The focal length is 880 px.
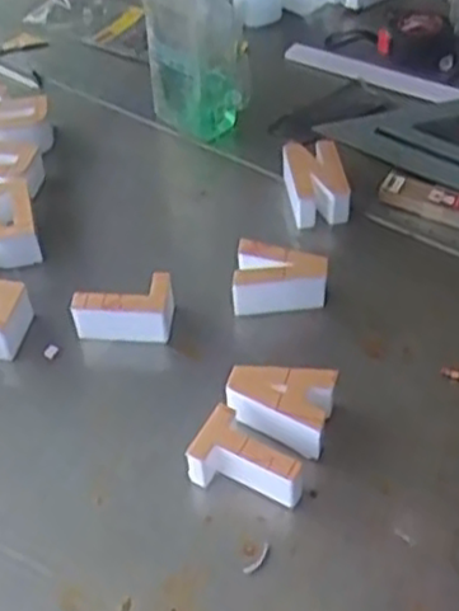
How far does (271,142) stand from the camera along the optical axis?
3.336 feet

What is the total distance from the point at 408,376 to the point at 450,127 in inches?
13.88

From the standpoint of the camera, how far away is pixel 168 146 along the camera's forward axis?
1.04m

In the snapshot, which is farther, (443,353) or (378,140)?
(378,140)

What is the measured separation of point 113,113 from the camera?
1.06 meters

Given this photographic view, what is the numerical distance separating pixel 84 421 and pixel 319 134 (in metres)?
0.45

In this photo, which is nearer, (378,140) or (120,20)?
(378,140)

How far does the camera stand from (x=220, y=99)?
99.9 centimetres

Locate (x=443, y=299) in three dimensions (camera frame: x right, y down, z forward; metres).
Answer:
(0.203, -0.006, 0.838)

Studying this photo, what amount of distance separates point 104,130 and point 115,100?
54 mm

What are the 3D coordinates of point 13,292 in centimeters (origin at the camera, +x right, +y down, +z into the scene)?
(-19.8, -1.2, 80.2)

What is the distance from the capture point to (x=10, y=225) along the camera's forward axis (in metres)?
0.86

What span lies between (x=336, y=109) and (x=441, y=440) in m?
0.49

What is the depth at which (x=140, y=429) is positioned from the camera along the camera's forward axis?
0.75 meters

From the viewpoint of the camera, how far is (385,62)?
111.9 centimetres

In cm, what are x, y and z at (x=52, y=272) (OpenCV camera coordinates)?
(-18.2, -3.4, 90.1)

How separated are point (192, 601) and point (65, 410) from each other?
0.21m

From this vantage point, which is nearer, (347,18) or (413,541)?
(413,541)

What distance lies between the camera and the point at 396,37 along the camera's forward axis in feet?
3.69

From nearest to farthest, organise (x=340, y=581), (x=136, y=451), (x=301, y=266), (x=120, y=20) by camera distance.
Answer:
(x=340, y=581) < (x=136, y=451) < (x=301, y=266) < (x=120, y=20)

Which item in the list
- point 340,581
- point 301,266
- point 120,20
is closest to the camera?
point 340,581

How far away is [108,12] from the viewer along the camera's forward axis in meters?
1.21

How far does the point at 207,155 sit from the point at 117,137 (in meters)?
0.12
